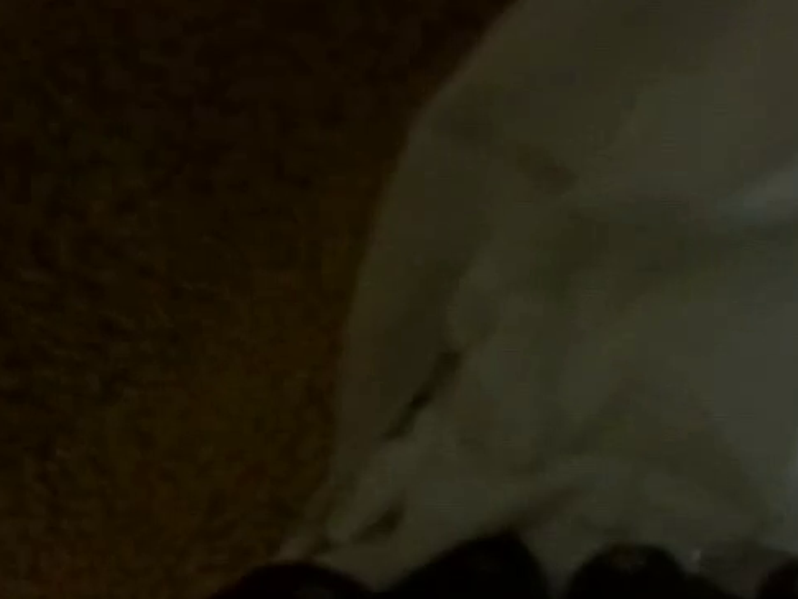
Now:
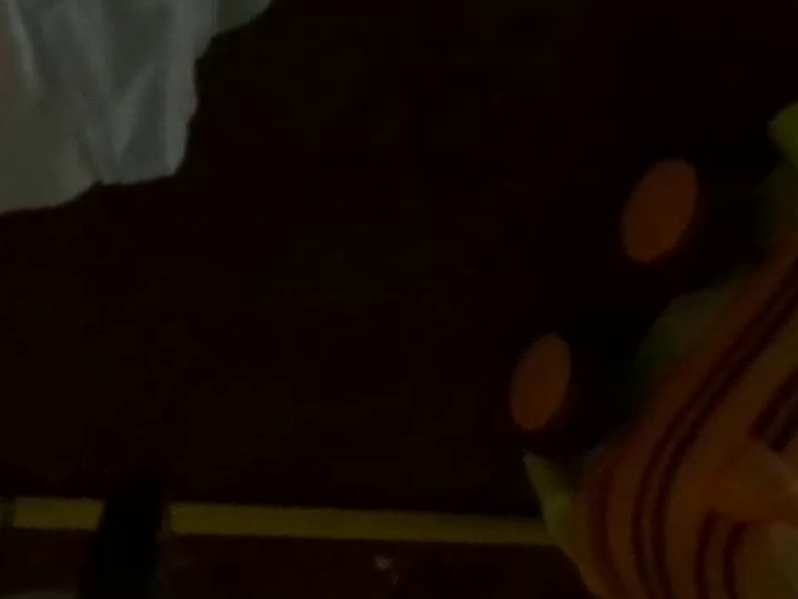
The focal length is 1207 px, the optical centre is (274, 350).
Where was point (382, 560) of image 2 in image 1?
out of view
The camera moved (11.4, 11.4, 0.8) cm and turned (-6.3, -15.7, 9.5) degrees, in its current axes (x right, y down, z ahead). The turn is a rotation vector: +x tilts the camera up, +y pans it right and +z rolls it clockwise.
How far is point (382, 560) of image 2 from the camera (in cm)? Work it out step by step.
In image 1: out of view, so can't triangulate
Depth by eye ≈ 29.3 cm
